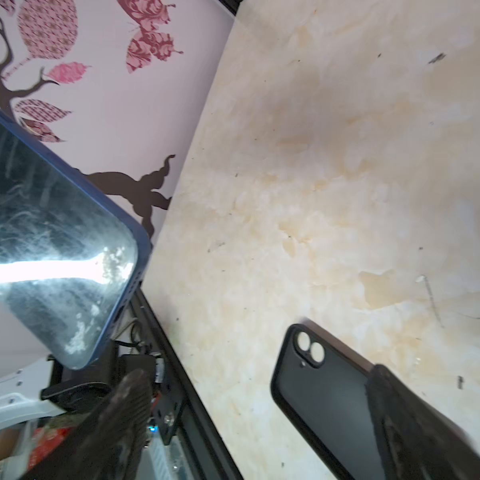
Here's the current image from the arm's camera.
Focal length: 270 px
Would telling the robot to swing its gripper rightward in the camera frame send it away from it or toward it, with respect to the blue-edged phone? Answer: away from it
Would the blue-edged phone be left of centre in a horizontally flipped copy of this image? Answer: no
After a quarter turn to the right, which edge would the black phone case at column 317, row 392 be closer to, the bottom or top? Answer: bottom
After mirroring the image top-to-bottom, is the black phone case at column 317, row 392 on the right or left side? Answer: right
